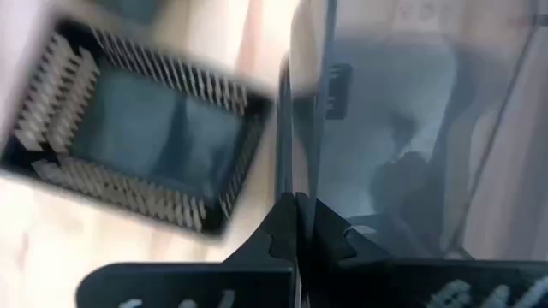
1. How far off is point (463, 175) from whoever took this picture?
about 28.3 cm
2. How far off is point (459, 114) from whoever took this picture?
about 27.9 cm
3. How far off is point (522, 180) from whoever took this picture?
about 29.3 cm
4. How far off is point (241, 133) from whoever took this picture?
about 24.4 cm
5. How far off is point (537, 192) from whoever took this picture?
about 29.5 cm
